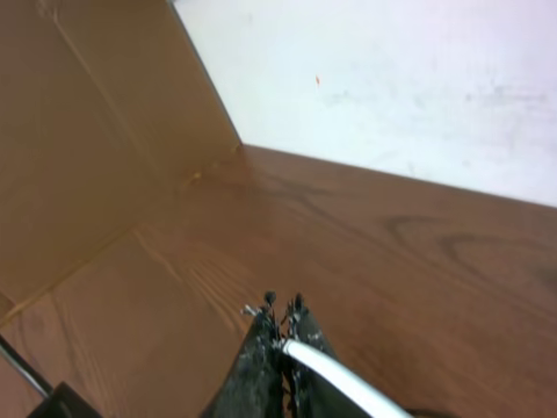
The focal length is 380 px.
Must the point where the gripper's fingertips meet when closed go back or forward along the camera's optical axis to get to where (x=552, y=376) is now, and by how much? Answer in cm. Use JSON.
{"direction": "forward", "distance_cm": 22.1}

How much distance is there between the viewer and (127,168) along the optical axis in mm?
799

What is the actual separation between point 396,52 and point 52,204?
674mm

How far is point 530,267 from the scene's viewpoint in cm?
39.8

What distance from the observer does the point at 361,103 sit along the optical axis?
0.571 metres

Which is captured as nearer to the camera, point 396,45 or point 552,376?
point 552,376

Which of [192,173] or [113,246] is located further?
[192,173]

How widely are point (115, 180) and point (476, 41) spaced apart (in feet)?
2.263

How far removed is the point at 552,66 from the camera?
358mm

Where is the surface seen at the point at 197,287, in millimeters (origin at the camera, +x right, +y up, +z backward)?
(-126, -122, -583)

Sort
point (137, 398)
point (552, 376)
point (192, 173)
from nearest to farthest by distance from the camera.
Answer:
point (552, 376), point (137, 398), point (192, 173)

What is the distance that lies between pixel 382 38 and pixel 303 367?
489 mm

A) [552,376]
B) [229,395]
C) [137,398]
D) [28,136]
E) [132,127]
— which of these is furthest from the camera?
[132,127]

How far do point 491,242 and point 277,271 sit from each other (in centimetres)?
27.4

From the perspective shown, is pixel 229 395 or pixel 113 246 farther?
pixel 113 246

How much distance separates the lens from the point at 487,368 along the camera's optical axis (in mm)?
340

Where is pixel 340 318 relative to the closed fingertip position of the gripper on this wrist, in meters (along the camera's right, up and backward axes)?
(0.074, -0.093, -0.346)

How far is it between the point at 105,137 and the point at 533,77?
0.716 m

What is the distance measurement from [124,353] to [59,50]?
54.4cm

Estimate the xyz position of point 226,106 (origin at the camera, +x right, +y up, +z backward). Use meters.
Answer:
(-0.123, 0.244, -0.891)

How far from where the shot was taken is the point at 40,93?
671 mm

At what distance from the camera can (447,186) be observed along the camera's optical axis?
21.45 inches

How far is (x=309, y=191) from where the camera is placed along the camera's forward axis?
67.5cm

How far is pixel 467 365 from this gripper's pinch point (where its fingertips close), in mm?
328

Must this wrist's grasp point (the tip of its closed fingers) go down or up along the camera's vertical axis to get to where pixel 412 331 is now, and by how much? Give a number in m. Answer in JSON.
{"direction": "down", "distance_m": 0.093}

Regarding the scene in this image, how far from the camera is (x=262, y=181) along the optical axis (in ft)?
2.514

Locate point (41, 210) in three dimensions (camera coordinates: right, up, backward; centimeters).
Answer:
(-46.3, -0.3, -72.1)
